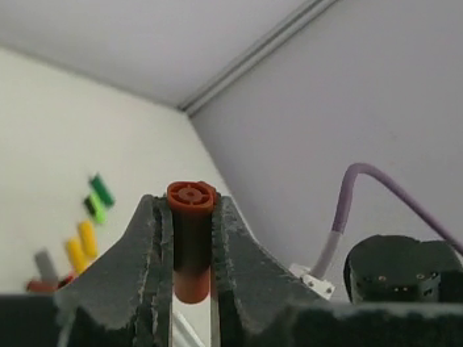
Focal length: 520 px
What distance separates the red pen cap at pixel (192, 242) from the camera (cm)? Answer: 13.0
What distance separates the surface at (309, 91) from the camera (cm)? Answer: 93.4
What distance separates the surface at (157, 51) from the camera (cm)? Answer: 82.3
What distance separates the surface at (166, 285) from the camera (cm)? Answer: 10.3
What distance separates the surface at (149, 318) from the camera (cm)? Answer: 7.4
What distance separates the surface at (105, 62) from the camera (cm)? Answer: 77.6
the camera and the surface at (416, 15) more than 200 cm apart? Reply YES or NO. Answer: NO.
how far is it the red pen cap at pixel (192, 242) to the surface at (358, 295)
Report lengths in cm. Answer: 23.4
